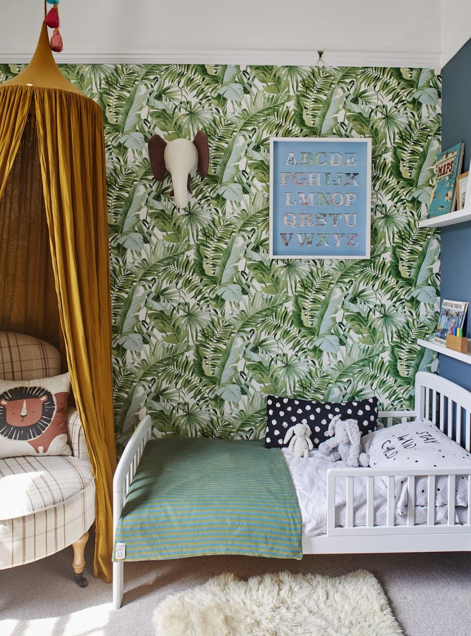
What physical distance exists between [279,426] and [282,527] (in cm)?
73

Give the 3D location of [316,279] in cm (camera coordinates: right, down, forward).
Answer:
(46, -22, 273)

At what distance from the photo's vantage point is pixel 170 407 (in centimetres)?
276

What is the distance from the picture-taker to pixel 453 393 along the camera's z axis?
2441mm

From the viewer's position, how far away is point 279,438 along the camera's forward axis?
2.61 meters

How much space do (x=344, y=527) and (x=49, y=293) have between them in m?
1.81

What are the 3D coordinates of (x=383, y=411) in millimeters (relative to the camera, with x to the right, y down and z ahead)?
(852, 540, 2770)

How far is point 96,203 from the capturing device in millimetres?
2279

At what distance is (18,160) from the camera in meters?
2.35

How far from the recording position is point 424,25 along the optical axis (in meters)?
2.68

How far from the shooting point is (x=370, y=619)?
1.87 m

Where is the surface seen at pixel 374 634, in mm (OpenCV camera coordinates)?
(518, 1182, 1796)

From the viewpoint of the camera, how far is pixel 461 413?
2.44m

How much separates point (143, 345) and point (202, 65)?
1585 millimetres

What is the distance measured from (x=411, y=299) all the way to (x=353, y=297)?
13.3 inches

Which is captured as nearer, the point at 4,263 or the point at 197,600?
the point at 197,600

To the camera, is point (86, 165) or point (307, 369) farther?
point (307, 369)

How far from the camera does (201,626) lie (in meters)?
1.80

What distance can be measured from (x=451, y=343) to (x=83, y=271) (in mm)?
1829

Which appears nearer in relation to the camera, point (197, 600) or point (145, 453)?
point (197, 600)

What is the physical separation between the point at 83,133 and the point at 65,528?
1.70 meters
